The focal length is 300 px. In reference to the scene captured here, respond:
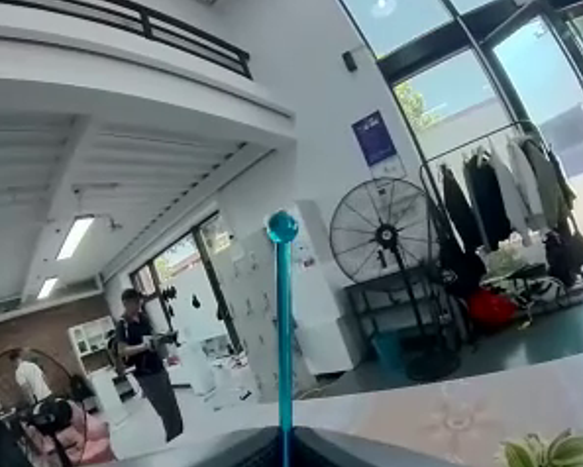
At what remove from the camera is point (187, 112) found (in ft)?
6.79

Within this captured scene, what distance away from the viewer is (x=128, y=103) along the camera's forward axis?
5.604 ft

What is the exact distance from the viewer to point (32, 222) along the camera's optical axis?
2.62 metres

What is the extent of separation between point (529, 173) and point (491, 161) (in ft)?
1.03

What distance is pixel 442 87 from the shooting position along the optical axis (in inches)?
100.90

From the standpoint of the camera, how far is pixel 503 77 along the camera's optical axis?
225.6 cm

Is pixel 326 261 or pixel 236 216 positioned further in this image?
pixel 236 216

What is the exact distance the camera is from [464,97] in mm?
2471

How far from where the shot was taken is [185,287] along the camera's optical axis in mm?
4738

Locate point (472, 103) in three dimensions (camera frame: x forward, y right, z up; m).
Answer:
(2.437, 1.648, 1.259)

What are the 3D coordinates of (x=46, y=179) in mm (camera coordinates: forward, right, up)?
(2299, -2253, 575)

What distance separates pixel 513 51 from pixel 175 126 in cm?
302.6

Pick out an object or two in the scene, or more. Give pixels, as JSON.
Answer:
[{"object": "thin teal star stick", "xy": [285, 360]}]

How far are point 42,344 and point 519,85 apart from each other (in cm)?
759.7

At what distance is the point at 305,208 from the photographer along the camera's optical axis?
2.88 metres

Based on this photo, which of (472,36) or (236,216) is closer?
(472,36)

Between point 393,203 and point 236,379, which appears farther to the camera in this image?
point 236,379

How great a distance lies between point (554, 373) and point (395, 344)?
203.3 cm
